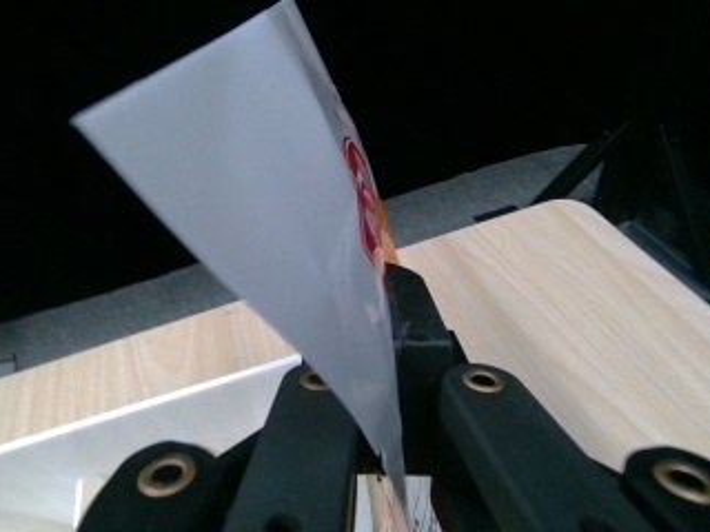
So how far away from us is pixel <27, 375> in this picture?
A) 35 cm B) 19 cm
A
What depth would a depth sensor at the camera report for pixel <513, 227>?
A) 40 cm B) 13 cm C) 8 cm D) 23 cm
A
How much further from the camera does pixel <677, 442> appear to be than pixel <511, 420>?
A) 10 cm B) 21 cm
B
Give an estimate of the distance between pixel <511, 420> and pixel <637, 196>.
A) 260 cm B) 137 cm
B
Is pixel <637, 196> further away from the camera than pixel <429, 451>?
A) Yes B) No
A
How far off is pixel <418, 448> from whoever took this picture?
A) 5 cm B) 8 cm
B
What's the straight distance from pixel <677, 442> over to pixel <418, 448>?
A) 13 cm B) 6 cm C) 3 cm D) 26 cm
D
